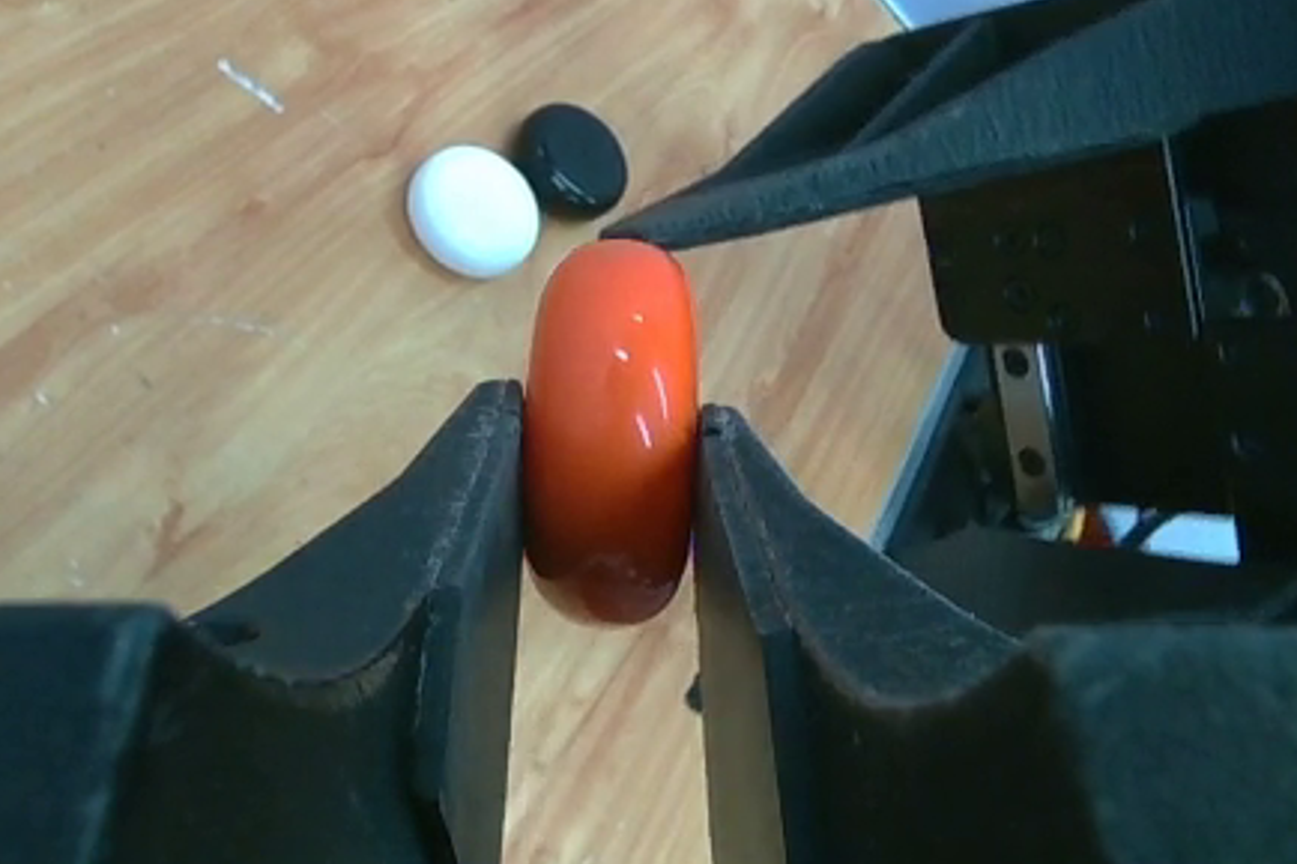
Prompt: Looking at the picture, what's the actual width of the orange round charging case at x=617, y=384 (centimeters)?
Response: around 2.0 cm

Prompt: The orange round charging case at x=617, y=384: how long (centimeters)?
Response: around 4.6 cm

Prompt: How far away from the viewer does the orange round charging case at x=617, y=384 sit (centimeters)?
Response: around 12.9 cm

